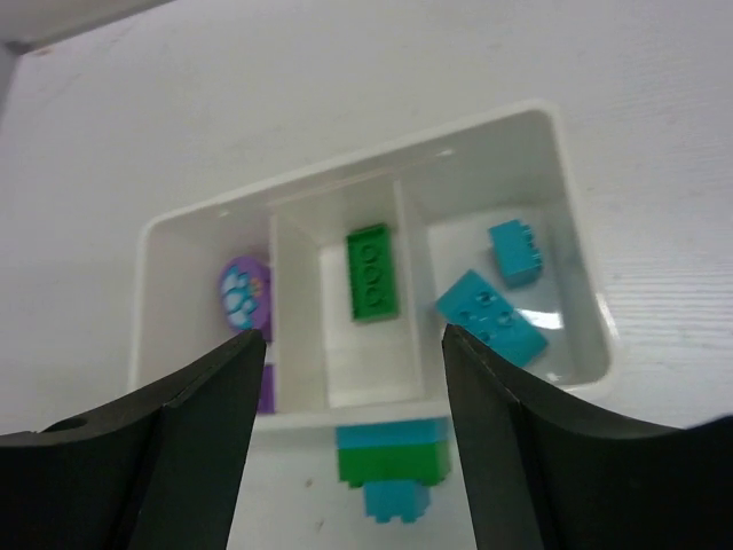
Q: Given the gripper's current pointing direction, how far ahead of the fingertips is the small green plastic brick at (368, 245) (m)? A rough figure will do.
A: 0.14
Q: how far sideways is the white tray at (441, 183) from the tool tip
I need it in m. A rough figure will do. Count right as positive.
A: 0.05
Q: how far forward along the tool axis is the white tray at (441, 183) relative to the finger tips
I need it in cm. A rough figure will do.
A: 14
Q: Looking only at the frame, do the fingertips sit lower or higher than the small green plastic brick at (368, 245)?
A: lower
